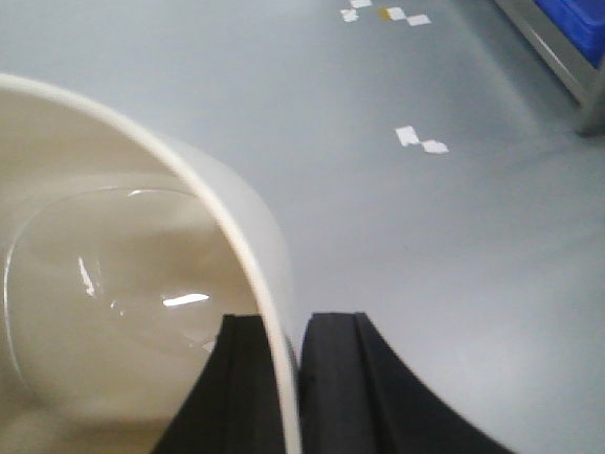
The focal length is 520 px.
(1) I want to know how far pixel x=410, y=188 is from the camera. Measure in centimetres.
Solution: I'd say 134.1 centimetres.
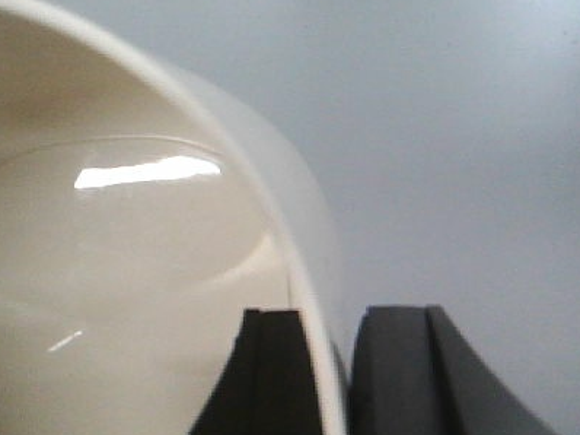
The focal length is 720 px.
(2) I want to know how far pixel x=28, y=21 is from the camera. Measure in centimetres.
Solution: I'd say 14.6 centimetres.
